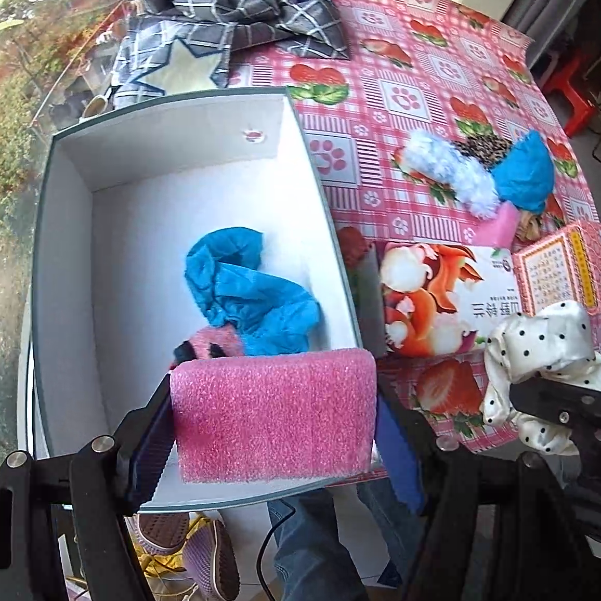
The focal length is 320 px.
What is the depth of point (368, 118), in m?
0.34
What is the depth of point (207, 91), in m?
0.21
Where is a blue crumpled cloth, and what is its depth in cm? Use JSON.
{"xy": [245, 286], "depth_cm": 24.4}
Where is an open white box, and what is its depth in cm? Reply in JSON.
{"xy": [199, 120], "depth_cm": 24.1}
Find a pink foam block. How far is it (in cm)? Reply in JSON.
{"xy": [275, 414], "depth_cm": 9.8}
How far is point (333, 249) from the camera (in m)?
0.19
